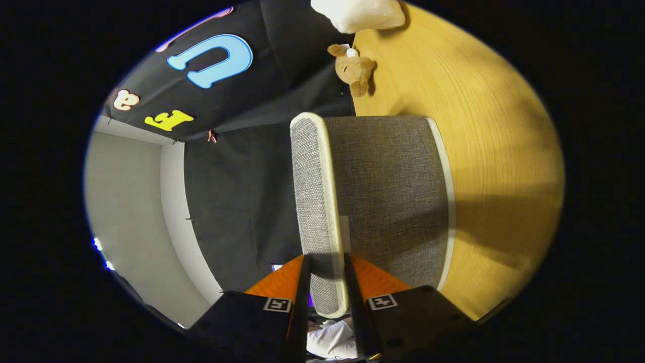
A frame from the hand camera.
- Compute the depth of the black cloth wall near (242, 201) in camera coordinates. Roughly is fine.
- It's 39 in away.
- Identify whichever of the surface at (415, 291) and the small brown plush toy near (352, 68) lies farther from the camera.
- The small brown plush toy near (352, 68), by depth.
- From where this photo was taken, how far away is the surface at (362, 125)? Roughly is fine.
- It's about 6 in away.
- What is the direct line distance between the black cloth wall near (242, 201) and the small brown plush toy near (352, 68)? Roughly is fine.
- It comes to 40 in.
